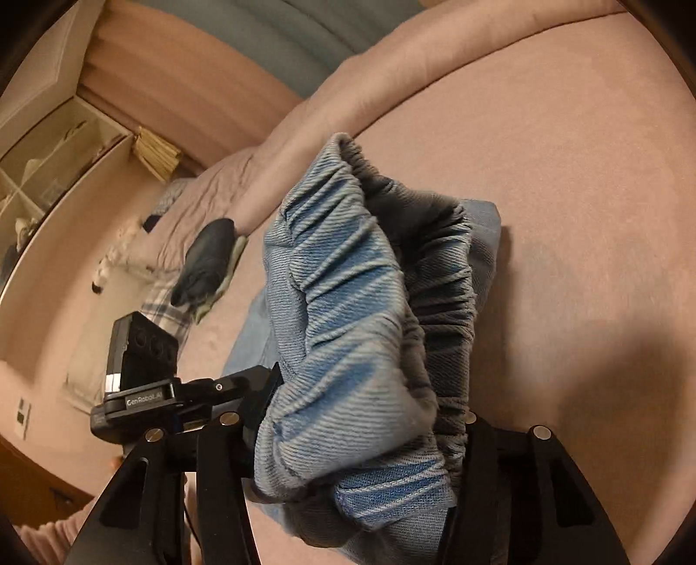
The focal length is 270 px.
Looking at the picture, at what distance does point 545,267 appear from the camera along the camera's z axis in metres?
0.088

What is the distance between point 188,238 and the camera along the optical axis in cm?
89.9

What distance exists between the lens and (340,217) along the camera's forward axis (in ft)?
0.214

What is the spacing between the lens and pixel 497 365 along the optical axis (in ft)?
0.282

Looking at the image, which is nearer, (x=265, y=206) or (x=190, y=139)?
(x=265, y=206)

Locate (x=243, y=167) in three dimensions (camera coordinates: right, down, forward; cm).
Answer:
(-46.1, -57.1, 104.3)

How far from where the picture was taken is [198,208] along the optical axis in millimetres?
965

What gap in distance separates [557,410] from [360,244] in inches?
3.19

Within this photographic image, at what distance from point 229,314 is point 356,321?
41.6cm

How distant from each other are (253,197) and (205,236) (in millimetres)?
166

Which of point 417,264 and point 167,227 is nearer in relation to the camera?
point 417,264

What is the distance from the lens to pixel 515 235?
0.349ft

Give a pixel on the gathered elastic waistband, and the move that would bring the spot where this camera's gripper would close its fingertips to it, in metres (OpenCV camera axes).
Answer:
(443, 313), offset (0.030, -0.031, -0.048)

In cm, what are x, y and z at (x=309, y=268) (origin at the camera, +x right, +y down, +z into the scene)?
(-1.0, -0.7, 6.8)

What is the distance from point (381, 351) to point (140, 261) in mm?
1315

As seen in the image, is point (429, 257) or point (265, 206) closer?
point (429, 257)

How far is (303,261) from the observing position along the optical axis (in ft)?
0.226

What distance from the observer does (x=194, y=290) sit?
1.850ft
